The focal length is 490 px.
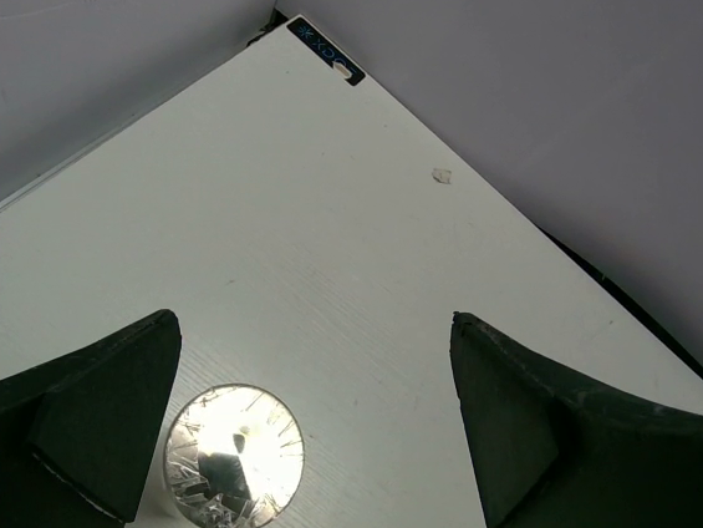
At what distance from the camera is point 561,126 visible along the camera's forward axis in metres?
0.575

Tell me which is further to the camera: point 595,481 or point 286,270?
point 286,270

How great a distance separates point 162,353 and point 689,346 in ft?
2.607

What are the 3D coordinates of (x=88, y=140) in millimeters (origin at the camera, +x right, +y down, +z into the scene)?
(-248, -117, 449)

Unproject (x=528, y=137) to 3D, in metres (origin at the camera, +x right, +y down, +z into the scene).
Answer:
(0.214, -0.153, 0.602)

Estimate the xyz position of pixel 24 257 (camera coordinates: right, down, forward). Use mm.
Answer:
(-250, -5, 359)

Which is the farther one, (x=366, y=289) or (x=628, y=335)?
(x=628, y=335)

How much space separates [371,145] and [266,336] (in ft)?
0.888

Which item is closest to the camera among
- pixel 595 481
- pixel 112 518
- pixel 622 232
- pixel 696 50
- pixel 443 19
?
pixel 595 481

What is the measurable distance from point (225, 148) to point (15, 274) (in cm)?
21.8

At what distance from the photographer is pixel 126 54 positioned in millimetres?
427

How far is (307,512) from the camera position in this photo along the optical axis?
0.378 metres

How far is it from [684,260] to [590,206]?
13.4 cm

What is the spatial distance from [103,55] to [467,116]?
1.355 feet

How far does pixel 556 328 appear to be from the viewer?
1.931 feet

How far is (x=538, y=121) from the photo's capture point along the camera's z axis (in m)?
0.582

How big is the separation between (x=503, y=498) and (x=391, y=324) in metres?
0.380

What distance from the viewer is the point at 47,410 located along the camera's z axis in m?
0.078

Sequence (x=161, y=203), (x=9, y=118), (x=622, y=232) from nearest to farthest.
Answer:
(x=9, y=118), (x=161, y=203), (x=622, y=232)

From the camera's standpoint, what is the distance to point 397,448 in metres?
0.435

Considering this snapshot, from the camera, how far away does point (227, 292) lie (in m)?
0.422

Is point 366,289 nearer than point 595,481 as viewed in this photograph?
No

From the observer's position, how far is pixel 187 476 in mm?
215
